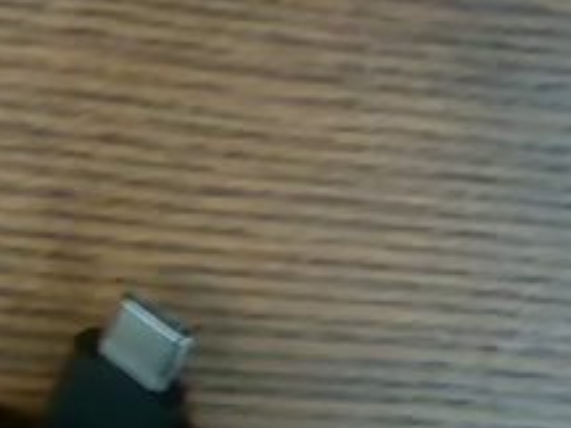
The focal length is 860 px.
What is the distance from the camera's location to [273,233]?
3.58 inches

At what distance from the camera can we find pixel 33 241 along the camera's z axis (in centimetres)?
8.6

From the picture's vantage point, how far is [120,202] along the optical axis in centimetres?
8.6

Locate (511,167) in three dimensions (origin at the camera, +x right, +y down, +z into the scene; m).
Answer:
(0.022, -0.005, 0.094)

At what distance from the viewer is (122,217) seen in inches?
3.42

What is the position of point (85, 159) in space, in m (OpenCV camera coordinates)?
(-0.020, -0.005, 0.084)

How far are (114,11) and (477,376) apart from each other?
55 mm

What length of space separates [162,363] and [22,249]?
1.9cm

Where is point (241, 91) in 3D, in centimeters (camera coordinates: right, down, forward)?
(-0.4, -1.2, 8.5)

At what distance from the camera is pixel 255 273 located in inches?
3.62

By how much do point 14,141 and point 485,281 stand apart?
0.051 meters

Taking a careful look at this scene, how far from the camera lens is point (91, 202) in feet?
0.281

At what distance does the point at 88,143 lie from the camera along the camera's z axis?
0.275 ft

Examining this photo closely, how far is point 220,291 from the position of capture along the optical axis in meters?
0.092

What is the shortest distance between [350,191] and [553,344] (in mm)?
29

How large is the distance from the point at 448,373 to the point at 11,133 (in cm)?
5.3

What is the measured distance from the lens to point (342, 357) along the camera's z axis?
97 mm

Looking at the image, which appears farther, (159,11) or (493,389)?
(493,389)
